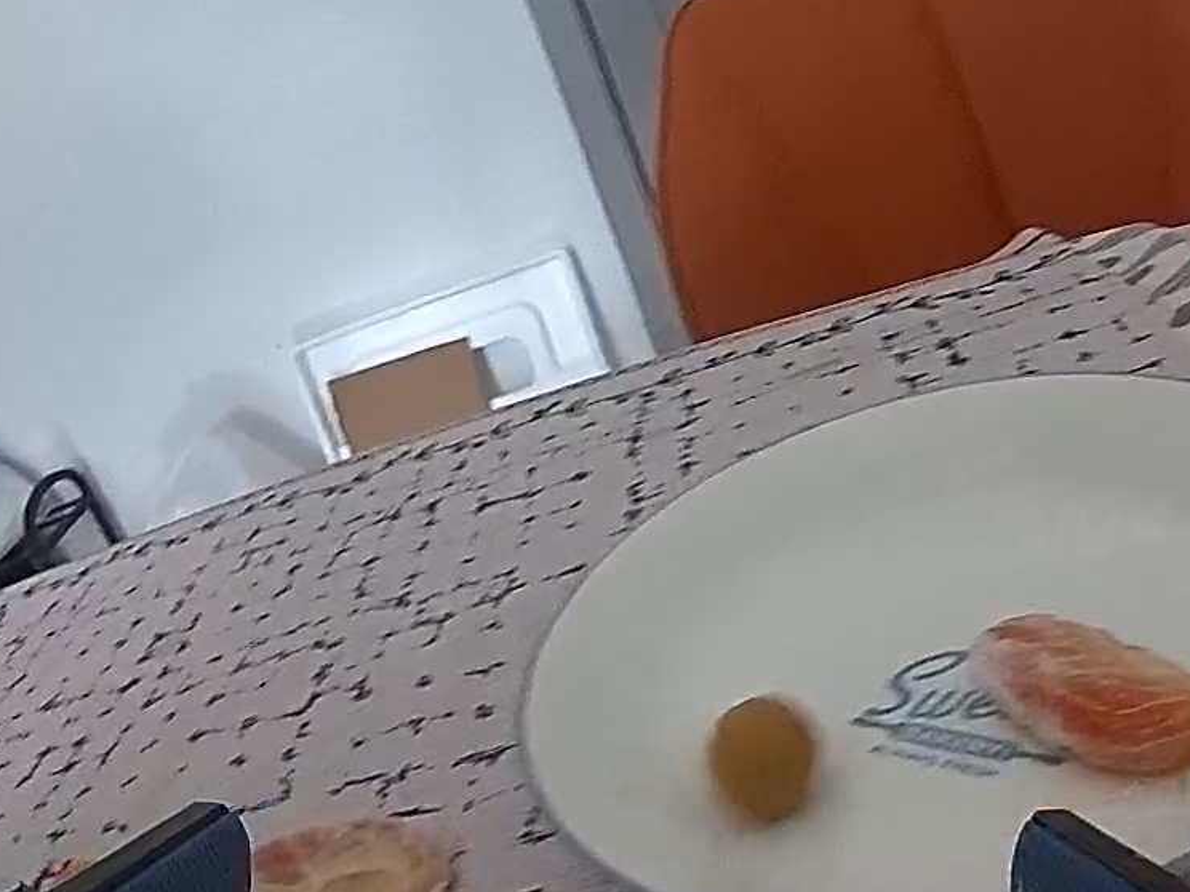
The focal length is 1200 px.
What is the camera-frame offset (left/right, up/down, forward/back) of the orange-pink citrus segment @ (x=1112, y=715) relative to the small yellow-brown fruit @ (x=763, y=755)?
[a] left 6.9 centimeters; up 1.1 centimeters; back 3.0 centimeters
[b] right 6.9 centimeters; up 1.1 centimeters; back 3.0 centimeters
b
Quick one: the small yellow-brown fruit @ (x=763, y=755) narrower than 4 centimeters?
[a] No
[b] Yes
b
